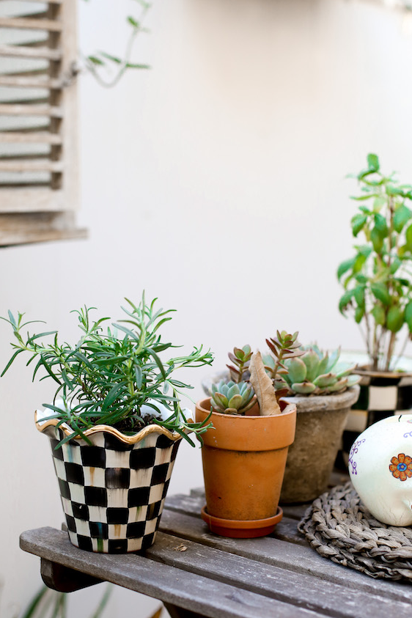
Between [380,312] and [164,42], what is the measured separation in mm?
1001

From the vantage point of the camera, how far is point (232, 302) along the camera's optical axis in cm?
213

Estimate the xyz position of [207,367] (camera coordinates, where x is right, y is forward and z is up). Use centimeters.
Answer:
(1, 202, -16)

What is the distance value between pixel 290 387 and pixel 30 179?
576 millimetres

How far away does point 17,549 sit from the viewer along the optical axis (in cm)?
164

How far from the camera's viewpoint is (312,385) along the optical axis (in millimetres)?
1114

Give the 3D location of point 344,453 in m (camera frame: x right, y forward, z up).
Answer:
(0.24, 1.29, -0.25)

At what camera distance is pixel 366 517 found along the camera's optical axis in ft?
3.31

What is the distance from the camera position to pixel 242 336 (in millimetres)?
2149

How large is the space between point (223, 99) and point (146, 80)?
11.1 inches

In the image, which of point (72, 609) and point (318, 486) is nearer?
point (318, 486)

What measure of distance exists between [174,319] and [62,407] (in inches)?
40.3

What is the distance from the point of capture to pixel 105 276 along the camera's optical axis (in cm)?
181

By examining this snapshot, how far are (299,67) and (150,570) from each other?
1806mm

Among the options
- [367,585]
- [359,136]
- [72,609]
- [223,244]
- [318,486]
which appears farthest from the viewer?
[359,136]

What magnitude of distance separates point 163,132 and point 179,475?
0.90 metres

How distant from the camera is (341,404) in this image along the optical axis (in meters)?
1.12

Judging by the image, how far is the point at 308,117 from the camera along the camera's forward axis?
7.68 feet

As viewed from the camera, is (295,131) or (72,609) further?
(295,131)

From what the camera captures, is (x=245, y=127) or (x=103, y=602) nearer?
(x=103, y=602)

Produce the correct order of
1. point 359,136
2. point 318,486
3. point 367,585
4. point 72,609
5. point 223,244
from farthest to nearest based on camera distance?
point 359,136 > point 223,244 > point 72,609 > point 318,486 > point 367,585

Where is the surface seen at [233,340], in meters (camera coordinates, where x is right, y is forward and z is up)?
(0.08, 2.12, -0.09)

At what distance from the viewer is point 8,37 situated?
51.2 inches
